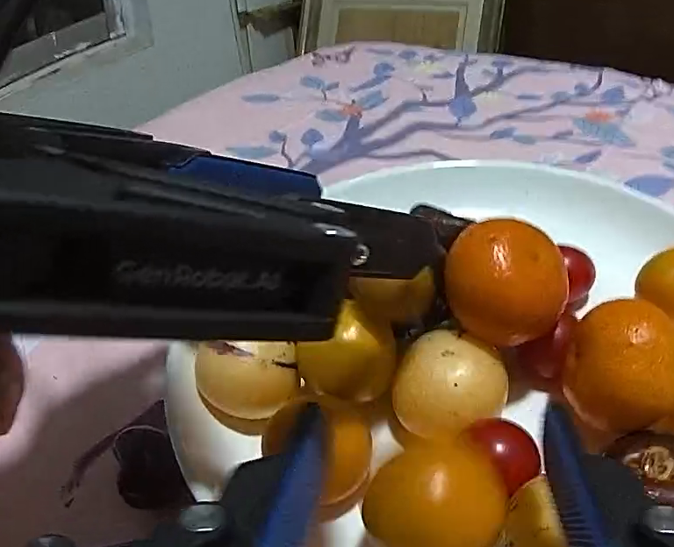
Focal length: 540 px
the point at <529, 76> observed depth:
524 mm
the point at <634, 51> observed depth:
1045 mm
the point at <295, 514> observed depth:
97 mm
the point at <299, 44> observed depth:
1576 mm
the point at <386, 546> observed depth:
139 mm
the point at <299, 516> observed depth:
99 mm
